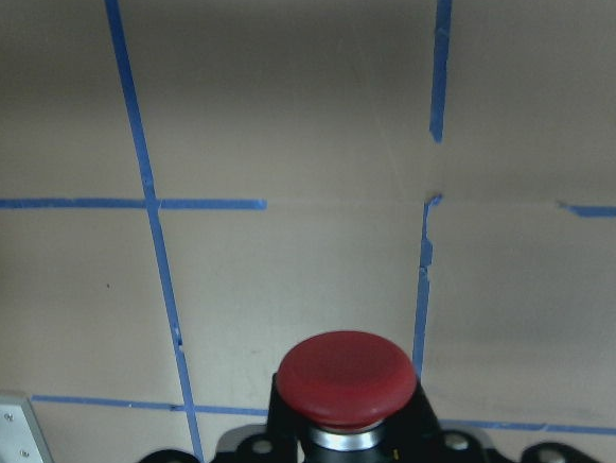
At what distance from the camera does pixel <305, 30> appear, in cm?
34.8 cm.
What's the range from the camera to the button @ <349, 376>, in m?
0.134 m.
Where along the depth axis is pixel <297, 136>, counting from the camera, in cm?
38.4 cm.
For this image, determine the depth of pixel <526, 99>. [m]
0.354 m.
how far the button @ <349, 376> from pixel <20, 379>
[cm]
53.6 cm.
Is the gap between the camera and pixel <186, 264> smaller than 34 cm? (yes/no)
No.
